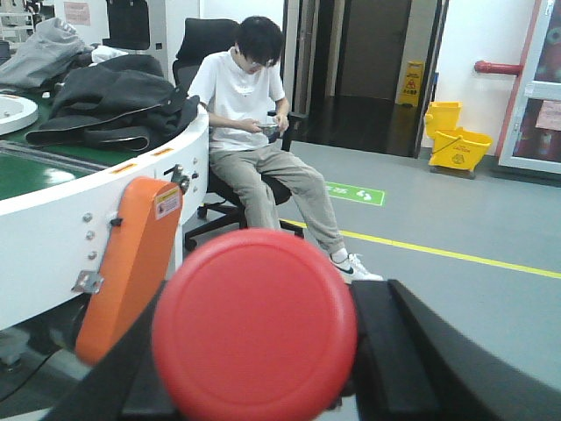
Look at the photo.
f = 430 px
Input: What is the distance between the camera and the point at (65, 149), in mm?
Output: That's 1222 millimetres.
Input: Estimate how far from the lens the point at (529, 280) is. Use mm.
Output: Close to 2229 millimetres.
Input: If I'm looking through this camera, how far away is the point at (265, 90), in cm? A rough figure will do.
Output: Maybe 224 centimetres.
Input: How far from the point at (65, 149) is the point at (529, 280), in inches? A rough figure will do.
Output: approx 86 inches
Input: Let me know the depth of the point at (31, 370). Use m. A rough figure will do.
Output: Maybe 1.52 metres.
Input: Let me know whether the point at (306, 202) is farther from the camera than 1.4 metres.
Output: yes
